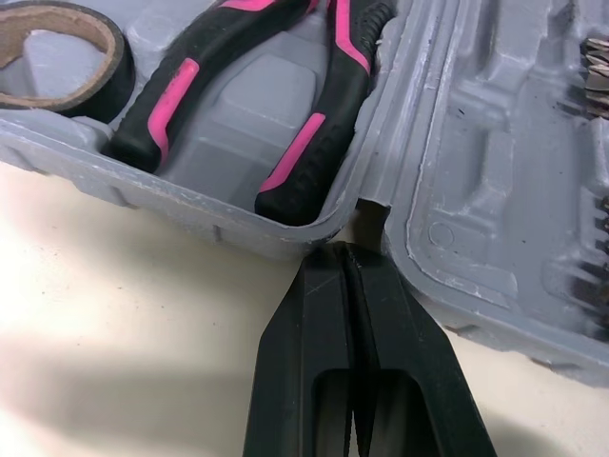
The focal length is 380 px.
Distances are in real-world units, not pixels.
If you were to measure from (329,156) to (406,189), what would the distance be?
0.069ft

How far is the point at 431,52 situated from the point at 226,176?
0.249 ft

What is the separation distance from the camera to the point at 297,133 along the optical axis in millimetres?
110

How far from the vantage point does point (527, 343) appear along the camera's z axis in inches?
3.20

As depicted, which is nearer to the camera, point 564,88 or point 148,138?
point 148,138

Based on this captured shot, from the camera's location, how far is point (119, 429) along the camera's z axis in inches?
3.06

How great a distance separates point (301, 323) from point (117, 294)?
51 millimetres

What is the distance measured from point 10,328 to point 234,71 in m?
0.09

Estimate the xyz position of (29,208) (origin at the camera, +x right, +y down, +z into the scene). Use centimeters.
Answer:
(-7.0, -0.5, 9.4)

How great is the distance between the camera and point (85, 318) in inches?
3.42

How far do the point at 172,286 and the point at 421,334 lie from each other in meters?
0.06

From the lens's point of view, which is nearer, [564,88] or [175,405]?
[175,405]

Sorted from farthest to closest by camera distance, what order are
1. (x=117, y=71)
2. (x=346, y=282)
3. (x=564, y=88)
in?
(x=564, y=88)
(x=117, y=71)
(x=346, y=282)

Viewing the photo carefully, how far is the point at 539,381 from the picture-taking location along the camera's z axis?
3.69 inches

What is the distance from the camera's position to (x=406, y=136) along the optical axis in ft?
0.33

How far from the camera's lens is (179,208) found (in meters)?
0.09

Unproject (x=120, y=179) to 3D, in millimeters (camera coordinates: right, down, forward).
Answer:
(-41, -10, 82)

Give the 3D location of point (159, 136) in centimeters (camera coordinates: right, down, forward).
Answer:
(-3.6, -2.2, 9.3)

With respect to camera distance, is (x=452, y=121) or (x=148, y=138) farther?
(x=452, y=121)

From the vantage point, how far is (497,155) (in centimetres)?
11.5

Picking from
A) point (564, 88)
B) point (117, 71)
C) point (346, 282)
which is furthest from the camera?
point (564, 88)

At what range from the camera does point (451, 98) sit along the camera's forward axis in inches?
4.87

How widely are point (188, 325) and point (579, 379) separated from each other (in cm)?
9.6
